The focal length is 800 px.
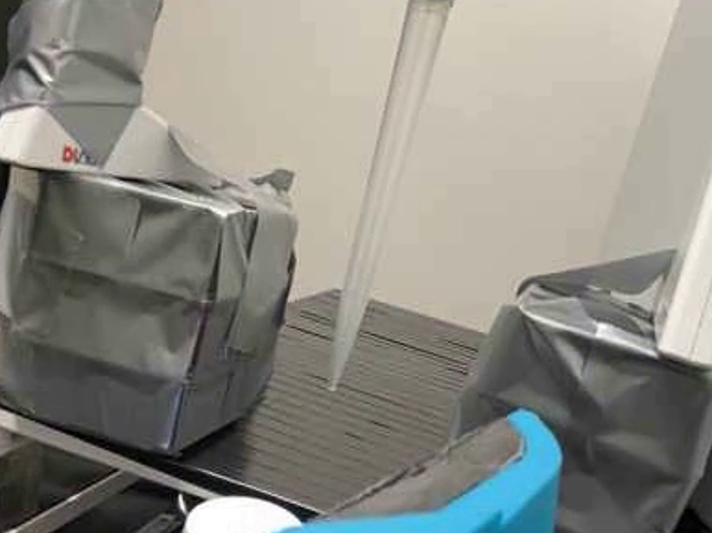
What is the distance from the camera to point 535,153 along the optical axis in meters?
0.807

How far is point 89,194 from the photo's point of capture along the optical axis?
0.355 m

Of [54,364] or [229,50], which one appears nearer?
[54,364]

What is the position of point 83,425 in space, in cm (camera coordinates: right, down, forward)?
(-11.8, 7.0, 35.9)

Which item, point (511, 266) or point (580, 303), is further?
point (511, 266)

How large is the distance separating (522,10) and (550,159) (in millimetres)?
147

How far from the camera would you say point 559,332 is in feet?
0.893

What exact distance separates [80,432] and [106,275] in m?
0.073

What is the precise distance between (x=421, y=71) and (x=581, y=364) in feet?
0.394

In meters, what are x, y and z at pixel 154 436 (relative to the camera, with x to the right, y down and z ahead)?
(-0.086, 0.073, 0.349)

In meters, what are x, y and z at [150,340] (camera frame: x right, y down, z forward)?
(-0.087, 0.032, 0.348)

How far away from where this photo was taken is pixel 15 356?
1.203ft

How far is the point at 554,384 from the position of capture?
0.274m

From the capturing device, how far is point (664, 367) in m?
0.262

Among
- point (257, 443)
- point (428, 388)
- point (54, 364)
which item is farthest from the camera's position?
point (428, 388)

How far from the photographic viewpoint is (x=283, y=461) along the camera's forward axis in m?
0.380

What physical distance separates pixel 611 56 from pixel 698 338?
58.6 centimetres

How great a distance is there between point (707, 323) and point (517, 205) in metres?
0.570

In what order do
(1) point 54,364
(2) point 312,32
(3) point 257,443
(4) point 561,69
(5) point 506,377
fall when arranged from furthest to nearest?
(2) point 312,32 > (4) point 561,69 > (3) point 257,443 > (1) point 54,364 > (5) point 506,377

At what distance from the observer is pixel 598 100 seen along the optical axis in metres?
0.782

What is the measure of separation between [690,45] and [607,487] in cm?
32.7

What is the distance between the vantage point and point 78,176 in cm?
35.8

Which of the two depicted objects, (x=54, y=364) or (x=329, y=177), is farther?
(x=329, y=177)
